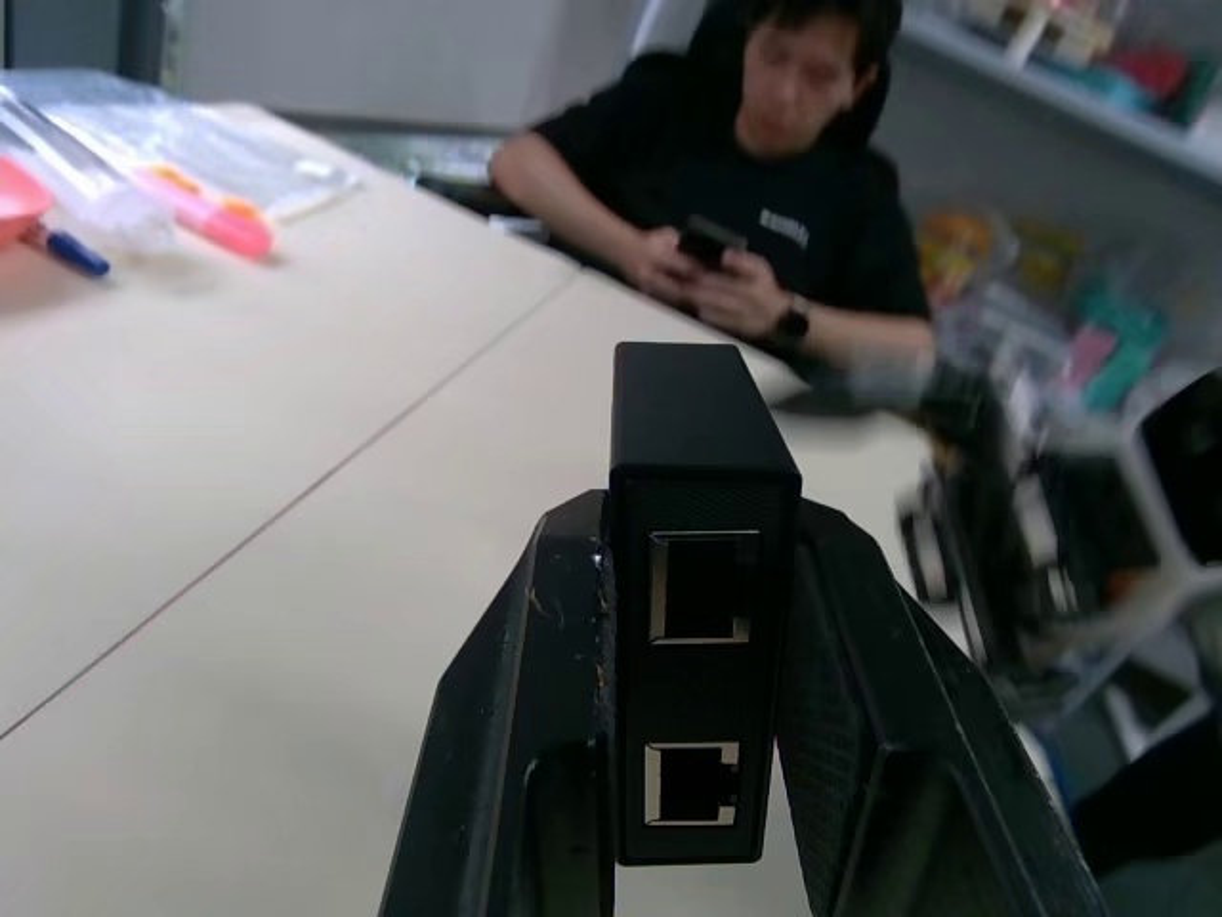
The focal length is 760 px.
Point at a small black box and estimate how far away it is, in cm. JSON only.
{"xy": [707, 482], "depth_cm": 7.7}
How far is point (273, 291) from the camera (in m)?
0.48
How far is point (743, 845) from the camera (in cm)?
9.4
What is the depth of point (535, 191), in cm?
97.3
